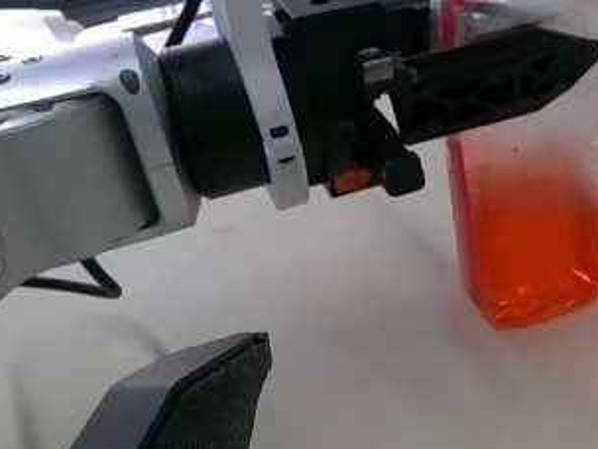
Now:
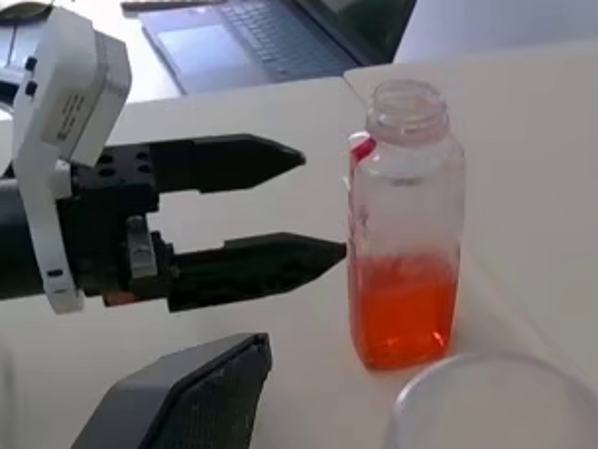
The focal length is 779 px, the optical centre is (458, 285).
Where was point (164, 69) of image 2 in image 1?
hidden
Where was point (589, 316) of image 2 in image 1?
out of view
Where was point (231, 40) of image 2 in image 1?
hidden
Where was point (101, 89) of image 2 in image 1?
moved
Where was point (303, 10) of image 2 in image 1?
out of view
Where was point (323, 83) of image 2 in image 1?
hidden
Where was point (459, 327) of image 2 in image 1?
out of view
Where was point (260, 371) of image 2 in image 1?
on the gripper
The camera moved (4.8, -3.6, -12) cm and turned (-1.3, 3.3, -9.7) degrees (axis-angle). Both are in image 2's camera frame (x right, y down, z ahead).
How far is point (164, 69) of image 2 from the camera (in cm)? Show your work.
Match in image 1: hidden, so can't triangulate
Depth ≈ 101.9 cm
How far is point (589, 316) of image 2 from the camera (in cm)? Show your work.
Match in image 1: out of view, so can't triangulate
Depth ≈ 48.4 cm
